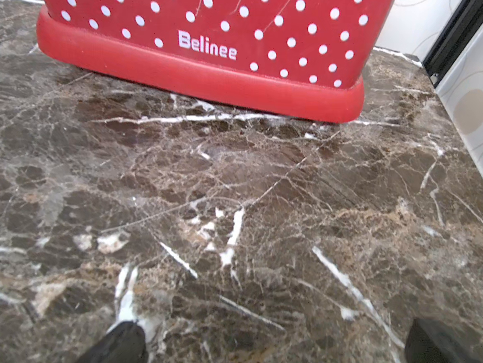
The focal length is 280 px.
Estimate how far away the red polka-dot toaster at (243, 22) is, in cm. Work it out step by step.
Physical size ≈ 25.8 cm
Opposite edges: (38, 22), (383, 22)
Size in the image = 383 - 38 = 345 px
Distance = focal length · physical size / size in the image = 280 · 25.8 / 345 = 20.9 cm
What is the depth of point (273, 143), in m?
0.24
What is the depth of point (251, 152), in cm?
23.0
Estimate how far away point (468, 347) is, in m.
0.17
